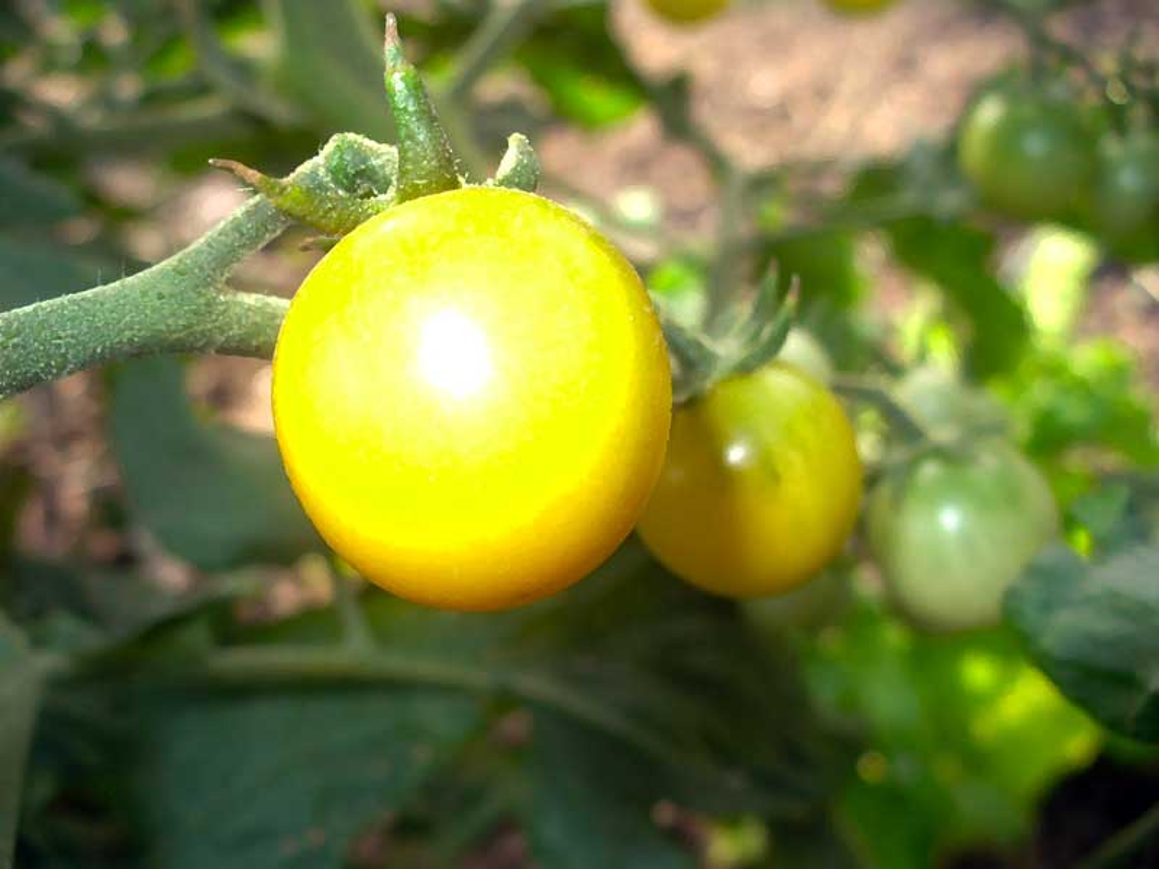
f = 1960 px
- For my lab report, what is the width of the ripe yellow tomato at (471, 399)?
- 24 millimetres.
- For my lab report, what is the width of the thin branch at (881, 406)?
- 2 millimetres.
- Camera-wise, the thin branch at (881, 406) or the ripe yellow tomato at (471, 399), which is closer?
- The ripe yellow tomato.
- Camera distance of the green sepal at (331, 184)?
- 120 millimetres.
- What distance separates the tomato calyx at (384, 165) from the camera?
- 123 millimetres.
